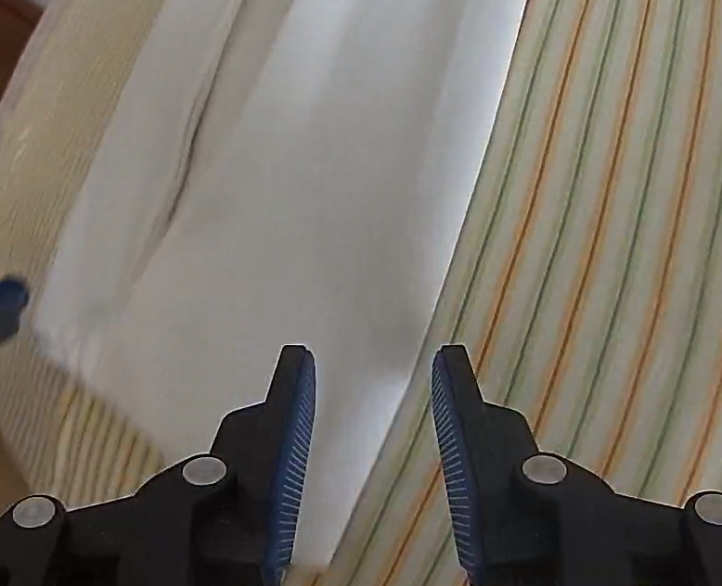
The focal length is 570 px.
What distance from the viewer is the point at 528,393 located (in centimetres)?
12.0

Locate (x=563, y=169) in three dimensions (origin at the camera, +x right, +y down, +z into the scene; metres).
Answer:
(0.048, -0.029, 0.125)

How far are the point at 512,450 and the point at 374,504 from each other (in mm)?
61

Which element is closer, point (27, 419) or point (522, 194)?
point (522, 194)

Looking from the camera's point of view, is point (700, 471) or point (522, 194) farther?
point (522, 194)

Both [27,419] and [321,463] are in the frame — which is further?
[27,419]

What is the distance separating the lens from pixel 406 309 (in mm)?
139

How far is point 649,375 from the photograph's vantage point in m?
0.106

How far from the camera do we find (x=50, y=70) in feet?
1.174

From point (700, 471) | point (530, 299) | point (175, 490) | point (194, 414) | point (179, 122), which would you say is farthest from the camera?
point (179, 122)

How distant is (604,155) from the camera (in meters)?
0.120

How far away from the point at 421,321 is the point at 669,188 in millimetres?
66

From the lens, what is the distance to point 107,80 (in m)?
0.278

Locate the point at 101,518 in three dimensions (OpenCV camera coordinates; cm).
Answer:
(-3.8, 3.4, 7.2)

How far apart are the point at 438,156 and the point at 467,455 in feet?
0.281

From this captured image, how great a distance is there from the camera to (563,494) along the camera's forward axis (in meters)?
0.071

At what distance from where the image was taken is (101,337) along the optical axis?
0.683ft

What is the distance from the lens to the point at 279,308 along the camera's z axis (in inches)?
6.33

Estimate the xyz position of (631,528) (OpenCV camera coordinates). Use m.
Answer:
(0.036, 0.034, 0.067)

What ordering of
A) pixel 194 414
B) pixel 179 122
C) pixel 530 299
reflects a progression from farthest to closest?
1. pixel 179 122
2. pixel 194 414
3. pixel 530 299

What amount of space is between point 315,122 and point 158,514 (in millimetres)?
132

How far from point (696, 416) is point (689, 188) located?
49 millimetres

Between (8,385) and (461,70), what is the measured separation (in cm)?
27.5
